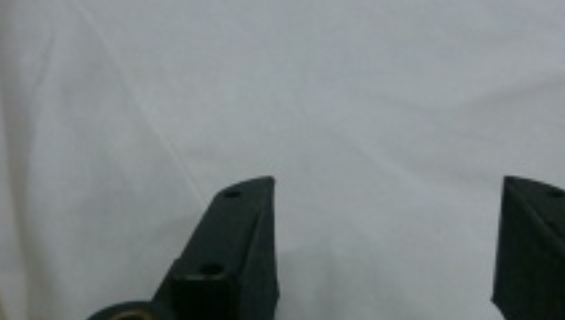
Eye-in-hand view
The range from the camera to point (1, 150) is 14 cm.
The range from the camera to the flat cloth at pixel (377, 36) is 20 cm.
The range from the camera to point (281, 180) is 15 cm.
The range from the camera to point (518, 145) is 17 cm.
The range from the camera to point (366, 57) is 19 cm.
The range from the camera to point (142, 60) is 17 cm.
